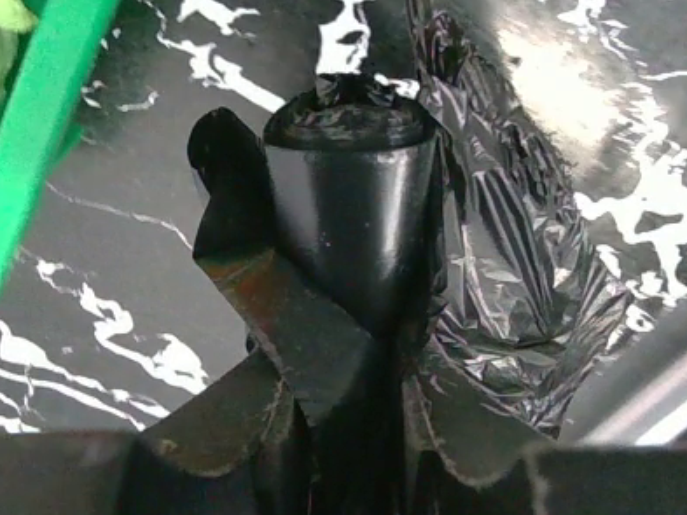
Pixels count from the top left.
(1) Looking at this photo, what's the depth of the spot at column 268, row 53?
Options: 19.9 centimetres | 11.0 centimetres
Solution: 19.9 centimetres
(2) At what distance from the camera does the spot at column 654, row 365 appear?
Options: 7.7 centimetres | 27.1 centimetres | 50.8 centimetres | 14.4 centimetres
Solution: 27.1 centimetres
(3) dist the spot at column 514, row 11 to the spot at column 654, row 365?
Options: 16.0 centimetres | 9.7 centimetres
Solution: 16.0 centimetres
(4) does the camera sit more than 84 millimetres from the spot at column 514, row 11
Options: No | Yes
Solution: Yes
